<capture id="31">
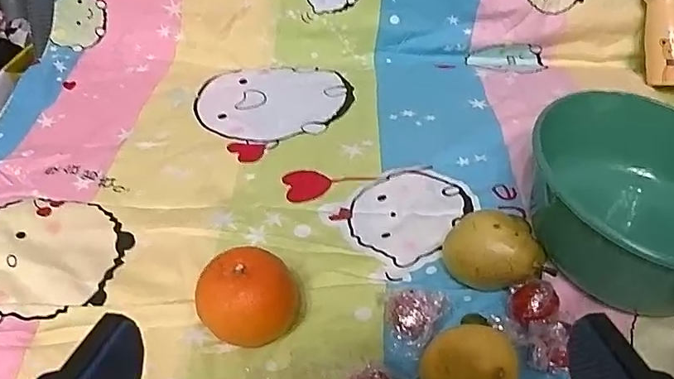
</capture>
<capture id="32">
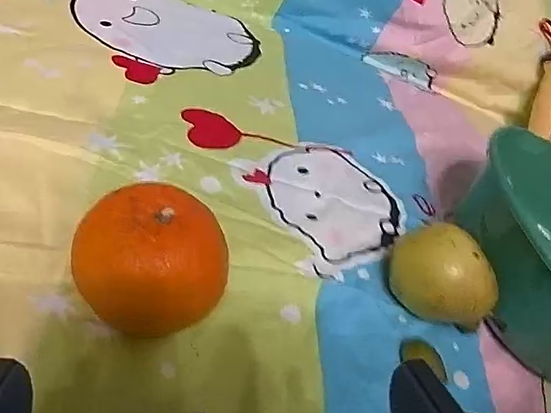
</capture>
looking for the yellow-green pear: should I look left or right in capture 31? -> right
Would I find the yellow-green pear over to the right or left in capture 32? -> right
